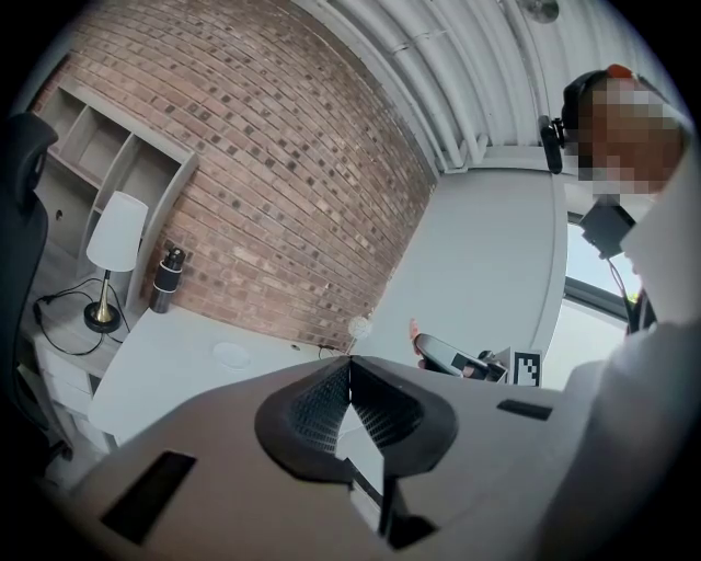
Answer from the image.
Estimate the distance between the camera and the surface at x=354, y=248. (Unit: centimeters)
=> The picture puts the surface at x=354, y=248 at a depth of 104.1 cm.
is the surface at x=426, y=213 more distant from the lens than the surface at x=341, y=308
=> yes
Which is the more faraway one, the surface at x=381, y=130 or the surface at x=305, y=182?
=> Between the surface at x=381, y=130 and the surface at x=305, y=182, the one lying at greater depth is the surface at x=381, y=130.
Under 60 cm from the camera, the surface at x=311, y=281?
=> no
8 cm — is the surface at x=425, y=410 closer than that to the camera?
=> yes
